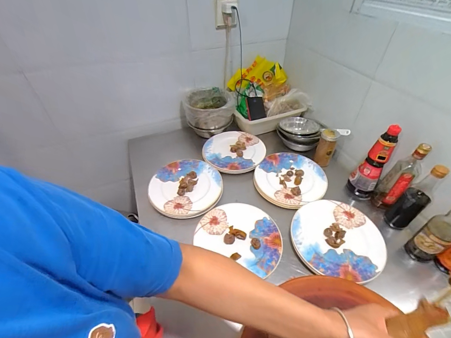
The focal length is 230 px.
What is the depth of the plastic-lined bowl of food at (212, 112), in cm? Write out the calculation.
Endpoints: (182, 108), (235, 108)
Actual span ≈ 24.6 cm
Span in the image = 235 - 182 = 53 px
Distance = focal length * actual span / span in the image = 230 * 24.6 / 53 = 106.8 cm
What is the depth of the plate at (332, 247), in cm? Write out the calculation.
Endpoints: (291, 241), (385, 242)
Actual span ≈ 27.8 cm
Span in the image = sqrt((385 - 291)^2 + (242 - 241)^2) = 94 px
Distance = focal length * actual span / span in the image = 230 * 27.8 / 94 = 68.0 cm
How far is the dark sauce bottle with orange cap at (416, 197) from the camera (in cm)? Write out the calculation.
Endpoints: (447, 167), (388, 225)
Actual span ≈ 24.0 cm
Span in the image = sqrt((447 - 388)^2 + (225 - 167)^2) = 83 px
Distance = focal length * actual span / span in the image = 230 * 24.0 / 83 = 66.5 cm
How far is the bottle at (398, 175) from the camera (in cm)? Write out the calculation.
Endpoints: (429, 144), (374, 205)
Actual span ≈ 25.2 cm
Span in the image = sqrt((429 - 374)^2 + (205 - 144)^2) = 82 px
Distance = focal length * actual span / span in the image = 230 * 25.2 / 82 = 70.7 cm
